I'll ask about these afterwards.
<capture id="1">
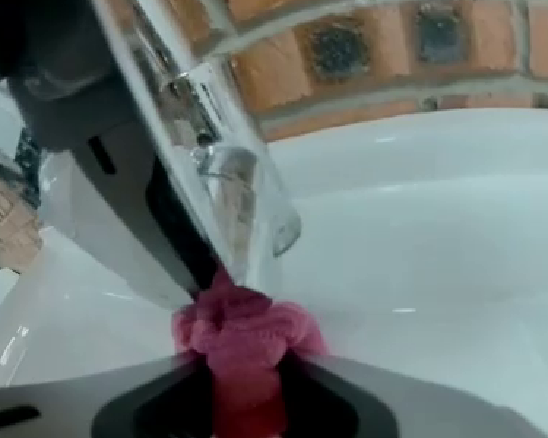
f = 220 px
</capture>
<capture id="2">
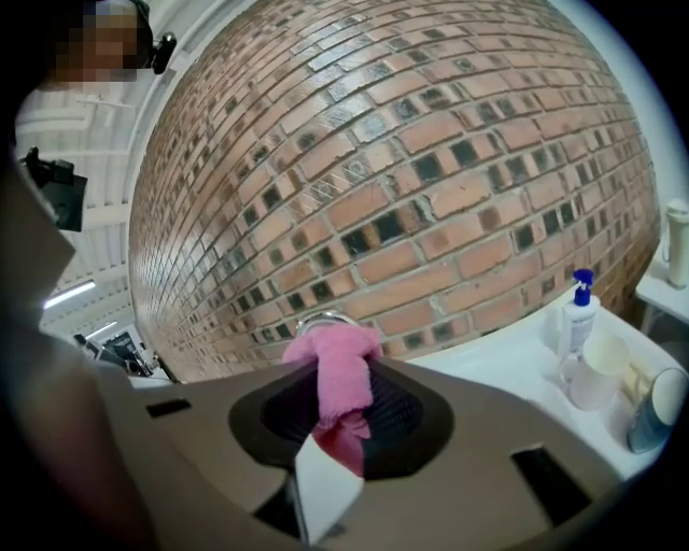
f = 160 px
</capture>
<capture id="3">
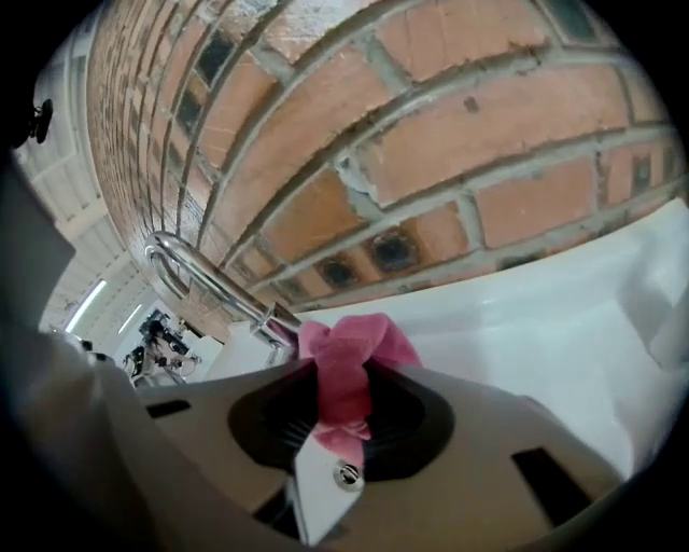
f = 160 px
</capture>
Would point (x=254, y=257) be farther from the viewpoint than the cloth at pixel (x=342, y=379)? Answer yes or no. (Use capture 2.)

Yes.

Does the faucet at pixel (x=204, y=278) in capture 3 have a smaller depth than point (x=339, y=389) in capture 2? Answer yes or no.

No.

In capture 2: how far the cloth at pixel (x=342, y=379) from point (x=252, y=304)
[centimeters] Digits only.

45.0

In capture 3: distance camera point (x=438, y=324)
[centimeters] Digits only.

13.9

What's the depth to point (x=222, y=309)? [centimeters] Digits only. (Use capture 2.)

50.6

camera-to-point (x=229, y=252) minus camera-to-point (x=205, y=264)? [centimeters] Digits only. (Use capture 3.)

9.0

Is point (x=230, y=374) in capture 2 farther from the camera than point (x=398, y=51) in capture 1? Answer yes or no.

Yes.

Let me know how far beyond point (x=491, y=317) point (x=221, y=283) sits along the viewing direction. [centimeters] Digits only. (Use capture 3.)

2.3

